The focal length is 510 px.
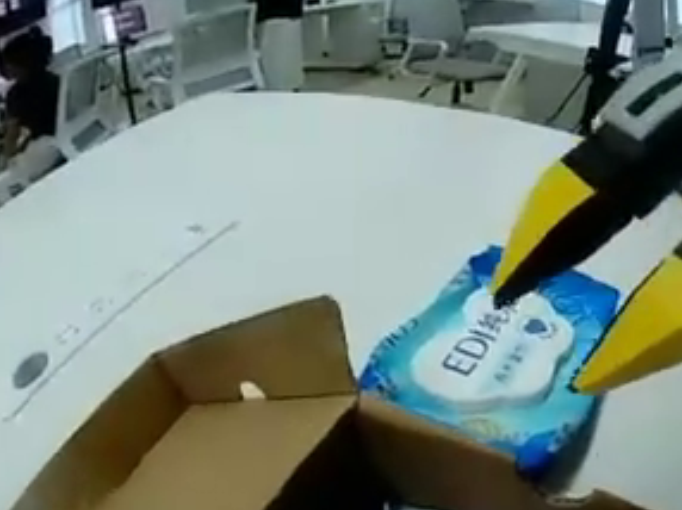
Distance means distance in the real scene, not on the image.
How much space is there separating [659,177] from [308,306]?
0.435 feet

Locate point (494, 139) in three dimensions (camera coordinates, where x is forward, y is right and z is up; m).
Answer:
(0.665, 0.199, 0.168)

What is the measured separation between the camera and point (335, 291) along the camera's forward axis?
1.260ft

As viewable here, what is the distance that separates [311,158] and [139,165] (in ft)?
0.974

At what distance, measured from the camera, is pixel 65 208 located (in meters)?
0.669

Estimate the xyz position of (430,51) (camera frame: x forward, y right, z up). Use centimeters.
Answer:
(266.0, 41.5, 117.7)

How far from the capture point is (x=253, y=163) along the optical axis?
0.651 meters

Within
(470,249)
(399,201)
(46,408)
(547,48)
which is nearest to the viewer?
(46,408)

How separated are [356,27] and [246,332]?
4.543m

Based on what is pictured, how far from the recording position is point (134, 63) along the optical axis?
329.8 centimetres

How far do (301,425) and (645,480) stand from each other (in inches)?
7.47

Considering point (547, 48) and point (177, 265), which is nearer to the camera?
point (177, 265)

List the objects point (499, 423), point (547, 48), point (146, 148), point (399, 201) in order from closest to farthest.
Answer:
point (499, 423)
point (399, 201)
point (146, 148)
point (547, 48)

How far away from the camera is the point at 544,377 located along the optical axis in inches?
9.45

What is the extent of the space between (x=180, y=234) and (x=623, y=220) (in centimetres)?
44.5

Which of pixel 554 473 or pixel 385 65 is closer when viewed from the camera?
pixel 554 473

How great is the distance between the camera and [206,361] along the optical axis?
9.92 inches

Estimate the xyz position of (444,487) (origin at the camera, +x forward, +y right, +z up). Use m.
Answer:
(0.165, 0.037, -0.084)

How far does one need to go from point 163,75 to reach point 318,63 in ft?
7.241

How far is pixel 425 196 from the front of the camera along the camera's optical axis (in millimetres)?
512

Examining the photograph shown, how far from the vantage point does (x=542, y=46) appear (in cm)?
185.8

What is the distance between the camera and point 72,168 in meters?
0.843

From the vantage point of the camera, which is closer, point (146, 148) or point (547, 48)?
point (146, 148)
